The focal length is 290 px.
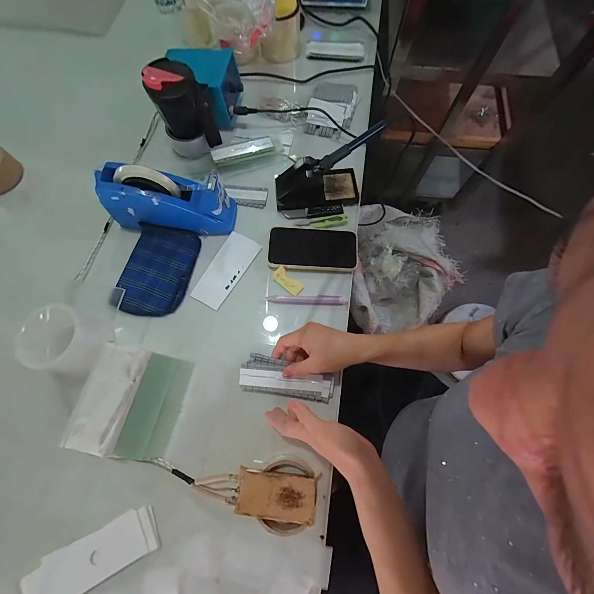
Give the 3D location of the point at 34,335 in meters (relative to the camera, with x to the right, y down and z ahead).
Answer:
(-0.363, 0.053, 0.395)

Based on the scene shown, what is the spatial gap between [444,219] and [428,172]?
0.350m

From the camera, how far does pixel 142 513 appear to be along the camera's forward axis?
388mm

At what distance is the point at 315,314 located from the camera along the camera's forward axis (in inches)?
19.72

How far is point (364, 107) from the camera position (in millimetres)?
628

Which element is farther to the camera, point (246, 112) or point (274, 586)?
point (246, 112)

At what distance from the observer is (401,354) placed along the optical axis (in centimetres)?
40.7

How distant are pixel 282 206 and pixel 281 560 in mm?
554

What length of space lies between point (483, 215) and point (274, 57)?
1.410m

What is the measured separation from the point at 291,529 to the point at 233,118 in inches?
28.75

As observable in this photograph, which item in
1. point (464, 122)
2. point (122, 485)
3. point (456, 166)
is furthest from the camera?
point (456, 166)

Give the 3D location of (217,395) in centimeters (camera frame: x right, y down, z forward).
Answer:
(-12.6, 15.7, 45.5)

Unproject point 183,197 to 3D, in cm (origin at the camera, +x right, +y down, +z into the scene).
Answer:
(-19.3, -17.0, 48.7)

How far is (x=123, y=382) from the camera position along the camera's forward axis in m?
0.394

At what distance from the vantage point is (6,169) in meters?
0.563

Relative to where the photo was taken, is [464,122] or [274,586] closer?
[274,586]

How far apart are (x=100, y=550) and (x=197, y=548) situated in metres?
0.125

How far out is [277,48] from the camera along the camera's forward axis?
0.663 m

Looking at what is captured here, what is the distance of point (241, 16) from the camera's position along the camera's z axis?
0.577 metres

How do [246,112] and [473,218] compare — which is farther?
[473,218]

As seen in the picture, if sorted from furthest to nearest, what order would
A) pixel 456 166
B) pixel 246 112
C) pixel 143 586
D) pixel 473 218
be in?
pixel 473 218 → pixel 456 166 → pixel 246 112 → pixel 143 586

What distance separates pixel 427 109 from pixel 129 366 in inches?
50.84

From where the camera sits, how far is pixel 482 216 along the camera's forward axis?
1578 mm
